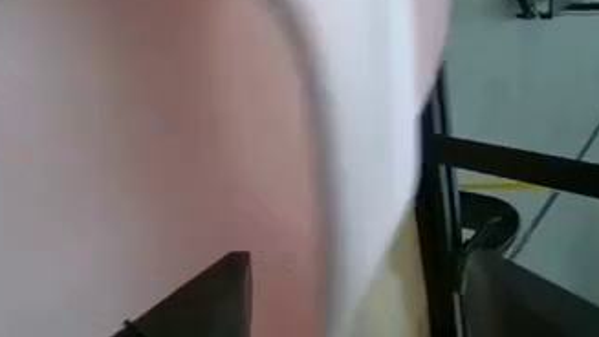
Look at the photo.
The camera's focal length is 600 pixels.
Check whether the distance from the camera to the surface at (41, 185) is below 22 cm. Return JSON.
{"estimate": true}
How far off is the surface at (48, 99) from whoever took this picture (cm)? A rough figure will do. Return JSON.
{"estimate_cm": 12}
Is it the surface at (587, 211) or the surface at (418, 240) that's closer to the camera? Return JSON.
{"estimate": "surface at (418, 240)"}
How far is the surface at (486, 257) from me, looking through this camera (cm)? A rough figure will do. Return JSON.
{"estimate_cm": 10}
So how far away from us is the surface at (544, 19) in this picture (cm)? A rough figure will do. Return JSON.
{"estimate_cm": 264}
